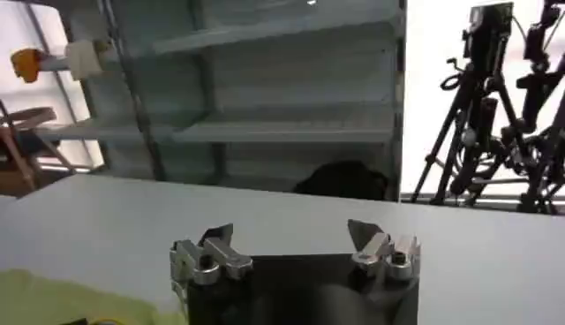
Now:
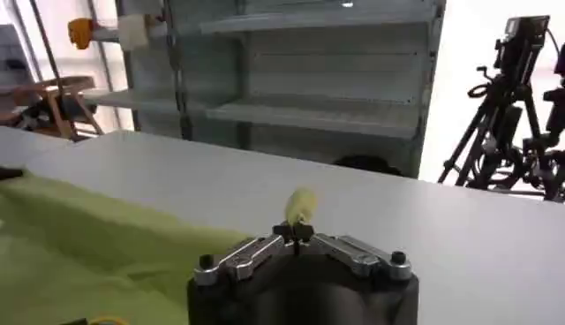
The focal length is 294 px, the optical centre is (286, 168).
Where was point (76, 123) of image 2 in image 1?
[39, 158]
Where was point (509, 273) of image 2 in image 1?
out of view
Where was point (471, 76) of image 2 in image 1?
[442, 69]
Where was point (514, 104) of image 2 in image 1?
[488, 96]
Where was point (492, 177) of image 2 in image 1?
[475, 171]
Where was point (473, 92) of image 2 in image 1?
[446, 84]
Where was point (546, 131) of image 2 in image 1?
[523, 118]
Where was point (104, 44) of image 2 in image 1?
[59, 73]
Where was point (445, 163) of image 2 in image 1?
[426, 158]
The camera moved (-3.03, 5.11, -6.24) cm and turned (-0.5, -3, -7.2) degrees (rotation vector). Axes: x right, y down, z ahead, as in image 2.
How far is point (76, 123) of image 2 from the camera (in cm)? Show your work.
Match in image 1: (39, 158)
Lens distortion: small
With the camera's turn undone = (39, 158) rotated by (0.5, 3, 7.2) degrees = (67, 127)
Disparity in x = 67 - 76 = -9 px, too small to triangulate
Estimated depth ≈ 249.3 cm
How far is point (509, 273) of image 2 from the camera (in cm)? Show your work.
Match in image 1: out of view, so can't triangulate
Estimated depth ≈ 30.6 cm
